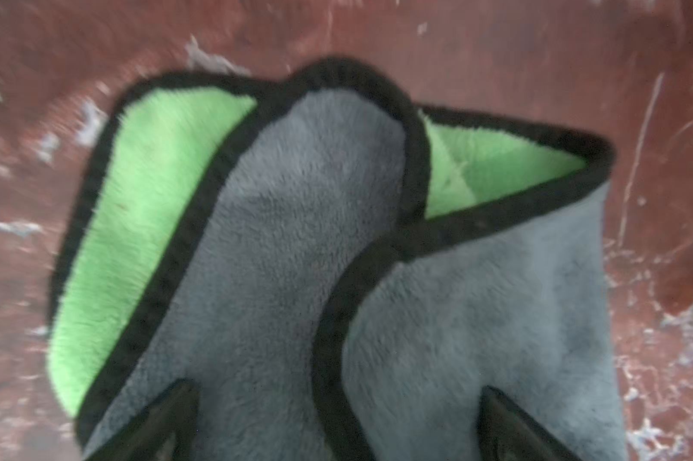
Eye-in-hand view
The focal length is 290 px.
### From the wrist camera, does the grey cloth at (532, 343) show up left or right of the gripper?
right

